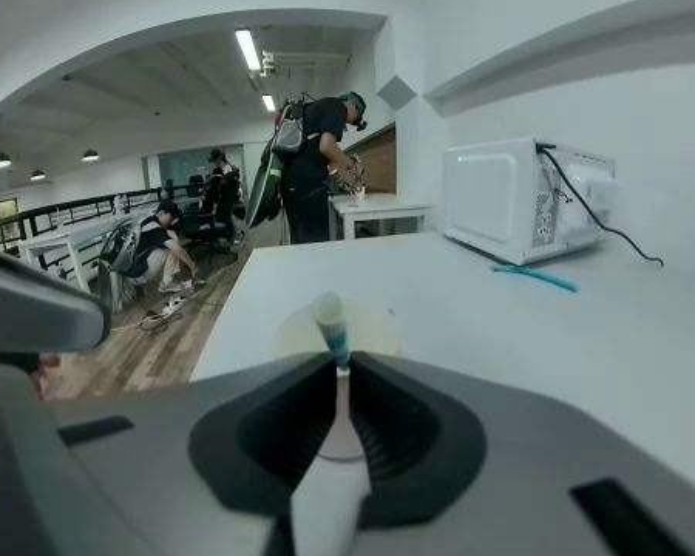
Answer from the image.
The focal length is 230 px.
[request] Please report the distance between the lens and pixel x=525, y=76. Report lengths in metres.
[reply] Pixel x=525, y=76 sits about 0.652 m away.
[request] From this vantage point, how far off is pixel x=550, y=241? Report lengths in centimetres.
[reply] It's roughly 39.4 cm from the lens.
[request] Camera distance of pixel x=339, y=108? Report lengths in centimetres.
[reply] 108.0 cm.
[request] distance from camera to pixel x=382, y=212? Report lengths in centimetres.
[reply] Pixel x=382, y=212 sits about 124.7 cm away.
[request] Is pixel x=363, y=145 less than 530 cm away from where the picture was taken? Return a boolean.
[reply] True
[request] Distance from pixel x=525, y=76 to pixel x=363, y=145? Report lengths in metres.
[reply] roughly 2.637 m
